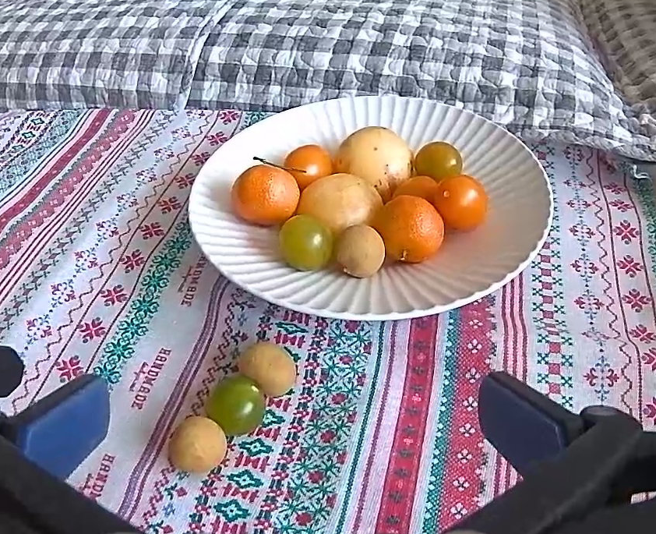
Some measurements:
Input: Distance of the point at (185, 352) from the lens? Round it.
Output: The point at (185, 352) sits about 30 cm away.
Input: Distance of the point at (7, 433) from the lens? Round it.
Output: The point at (7, 433) sits about 9 cm away.
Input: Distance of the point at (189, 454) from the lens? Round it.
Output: The point at (189, 454) sits about 24 cm away.
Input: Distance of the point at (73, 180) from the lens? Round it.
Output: The point at (73, 180) sits about 43 cm away.
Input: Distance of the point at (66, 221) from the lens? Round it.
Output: The point at (66, 221) sits about 38 cm away.
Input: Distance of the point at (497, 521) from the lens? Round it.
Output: The point at (497, 521) sits about 6 cm away.
